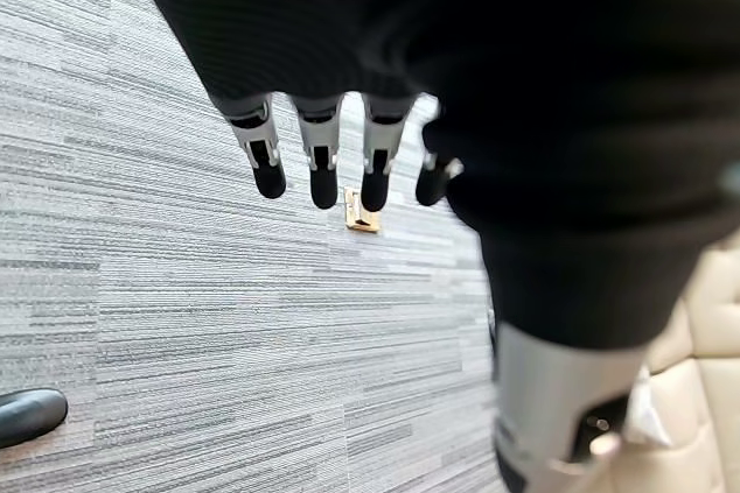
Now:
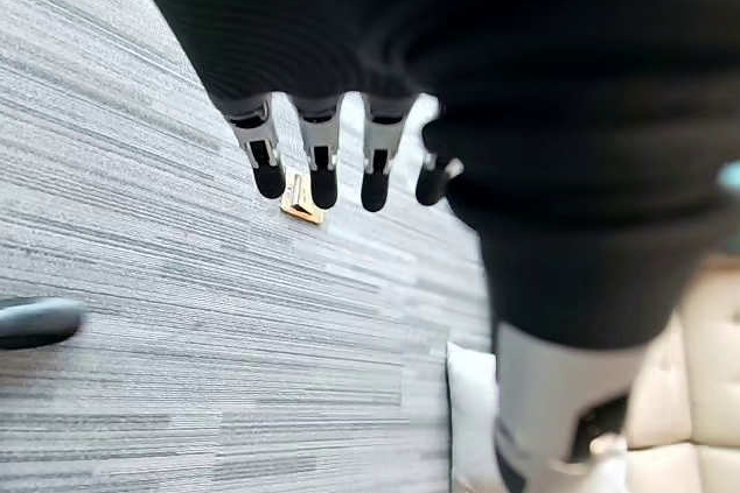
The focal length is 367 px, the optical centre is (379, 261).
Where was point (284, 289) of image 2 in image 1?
[363, 295]
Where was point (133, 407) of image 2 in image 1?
[286, 413]
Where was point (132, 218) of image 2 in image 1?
[249, 264]
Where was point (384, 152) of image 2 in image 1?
on the gripper
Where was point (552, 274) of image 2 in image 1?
on the gripper
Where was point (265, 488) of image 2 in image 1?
[383, 454]
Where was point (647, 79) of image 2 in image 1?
on the gripper
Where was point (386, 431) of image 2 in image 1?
[456, 393]
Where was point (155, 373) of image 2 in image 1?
[294, 384]
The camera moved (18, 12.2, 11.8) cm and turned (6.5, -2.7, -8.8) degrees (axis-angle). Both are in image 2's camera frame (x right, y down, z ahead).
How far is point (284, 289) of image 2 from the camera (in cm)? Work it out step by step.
Match in image 1: (363, 295)
Lens distortion: small
Without the rotation = (363, 295) rotated by (-6.5, 2.7, 8.8) degrees = (372, 336)
Disparity in x = 372 - 284 = 88 px
Pixels from centre = 372 - 379 = -7 px
Depth = (focal length * move right - pixels from centre * move ahead) / disparity = (367 * 18 - (-7) * 11.8) / 88 = (6606 - (-82.6)) / 88 = 6688.6 / 88 = 76.0 cm
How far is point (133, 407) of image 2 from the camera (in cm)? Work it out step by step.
Match in image 1: (286, 413)
Lens distortion: small
Without the rotation = (286, 413) rotated by (-6.5, 2.7, 8.8) degrees = (274, 446)
Disparity in x = 274 - 133 = 141 px
Pixels from centre = 274 - 379 = -105 px
Depth = (focal length * move right - pixels from centre * move ahead) / disparity = (367 * 18 - (-105) * 11.8) / 141 = (6606 - (-1239)) / 141 = 7845 / 141 = 55.6 cm
